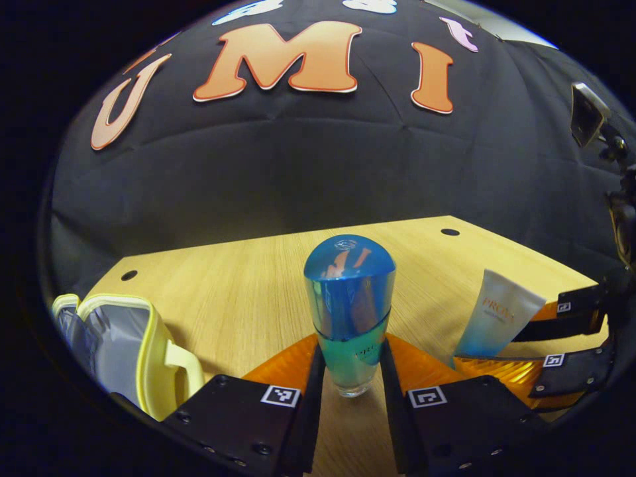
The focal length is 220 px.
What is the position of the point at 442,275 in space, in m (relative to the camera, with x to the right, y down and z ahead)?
(0.206, 0.072, 0.304)

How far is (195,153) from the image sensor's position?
1.284ft

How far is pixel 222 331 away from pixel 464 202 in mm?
785

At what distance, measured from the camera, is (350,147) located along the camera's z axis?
0.465 metres

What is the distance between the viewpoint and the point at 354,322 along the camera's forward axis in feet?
0.281

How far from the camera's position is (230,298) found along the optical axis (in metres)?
0.310

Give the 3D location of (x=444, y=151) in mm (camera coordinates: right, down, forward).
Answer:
(363, -303, 499)

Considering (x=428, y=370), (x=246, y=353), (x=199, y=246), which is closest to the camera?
(x=428, y=370)

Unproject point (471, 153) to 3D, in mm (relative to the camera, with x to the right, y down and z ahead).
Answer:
(487, -330, 511)

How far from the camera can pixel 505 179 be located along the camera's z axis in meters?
0.578

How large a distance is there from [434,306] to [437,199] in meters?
0.471

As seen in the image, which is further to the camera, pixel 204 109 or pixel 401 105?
pixel 401 105

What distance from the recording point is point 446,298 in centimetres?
25.1

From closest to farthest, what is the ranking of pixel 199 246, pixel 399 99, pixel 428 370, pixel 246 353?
pixel 428 370, pixel 246 353, pixel 399 99, pixel 199 246

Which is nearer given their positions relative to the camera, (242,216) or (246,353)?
(246,353)

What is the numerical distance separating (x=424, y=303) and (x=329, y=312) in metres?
0.226

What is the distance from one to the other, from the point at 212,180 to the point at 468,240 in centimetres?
63.9

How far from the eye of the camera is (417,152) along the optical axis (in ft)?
1.610

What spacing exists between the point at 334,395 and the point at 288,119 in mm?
533

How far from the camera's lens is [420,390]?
0.057 m

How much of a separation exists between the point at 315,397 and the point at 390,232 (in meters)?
0.491

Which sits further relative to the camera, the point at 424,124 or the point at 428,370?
the point at 424,124

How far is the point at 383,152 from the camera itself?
1.558 feet
